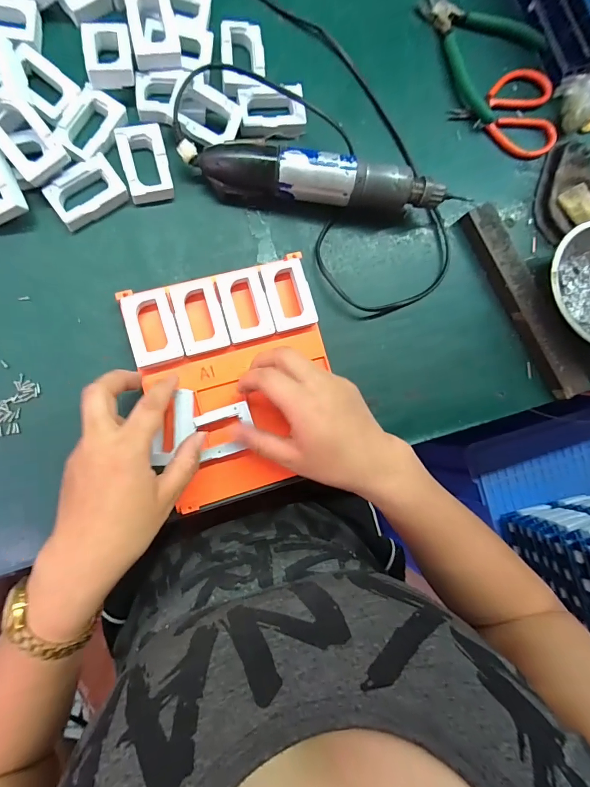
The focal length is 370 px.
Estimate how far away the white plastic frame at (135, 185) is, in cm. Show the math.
Opposite edges: (135, 125), (152, 203)
Physical size across the line of sight: about 7.1 cm
Apparent size = sqrt((152 - 135)^2 + (203 - 125)^2) = 80 px
Depth = focal length * physical size / apparent size = 370 * 7.1 / 80 = 32.8 cm
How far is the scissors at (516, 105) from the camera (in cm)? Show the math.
Opposite edges: (522, 68), (522, 160)
Physical size across the line of sight: about 9.6 cm
Apparent size = 160 - 68 = 92 px
Depth = focal length * physical size / apparent size = 370 * 9.6 / 92 = 38.6 cm
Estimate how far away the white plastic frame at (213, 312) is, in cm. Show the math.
Opposite edges: (188, 281), (208, 352)
Physical size across the line of sight: about 6.3 cm
Apparent size = sqrt((208 - 188)^2 + (352 - 281)^2) = 74 px
Depth = focal length * physical size / apparent size = 370 * 6.3 / 74 = 31.5 cm
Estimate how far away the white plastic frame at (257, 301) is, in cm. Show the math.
Opposite edges: (233, 271), (253, 340)
Physical size across the line of sight: about 6.2 cm
Apparent size = sqrt((253 - 233)^2 + (340 - 271)^2) = 72 px
Depth = focal length * physical size / apparent size = 370 * 6.2 / 72 = 31.9 cm
